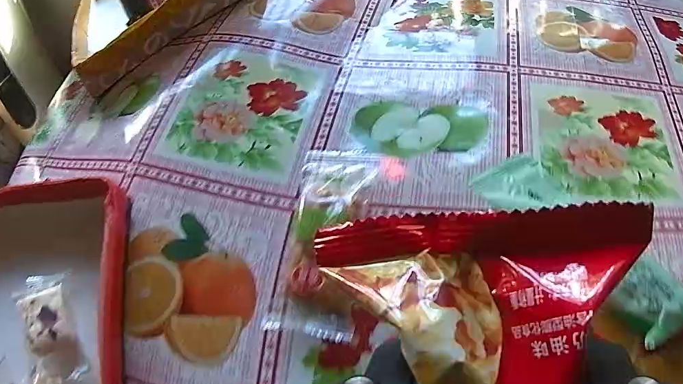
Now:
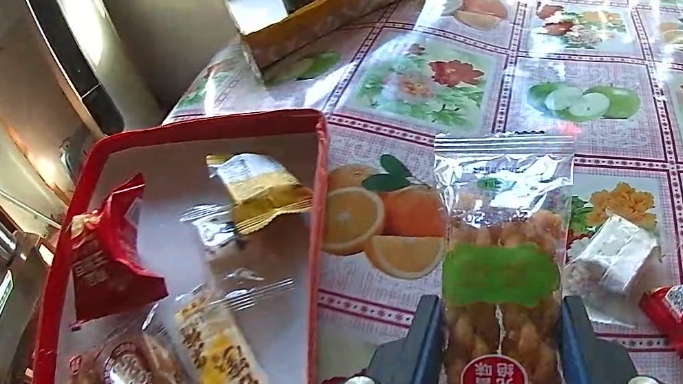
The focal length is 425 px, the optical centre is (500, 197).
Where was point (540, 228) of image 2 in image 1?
moved
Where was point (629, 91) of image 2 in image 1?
[478, 111]
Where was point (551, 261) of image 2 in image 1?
moved
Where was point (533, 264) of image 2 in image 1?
moved
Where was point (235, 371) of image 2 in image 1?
out of view
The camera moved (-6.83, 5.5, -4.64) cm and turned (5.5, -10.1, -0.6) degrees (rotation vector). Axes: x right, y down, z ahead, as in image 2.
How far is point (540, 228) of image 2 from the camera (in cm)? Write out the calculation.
In image 1: it moved, so can't triangulate
Depth by eye ~ 12.4 cm
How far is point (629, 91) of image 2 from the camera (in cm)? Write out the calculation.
In image 1: (478, 111)
Lens distortion: too large to triangulate
Depth by eye ~ 32.1 cm
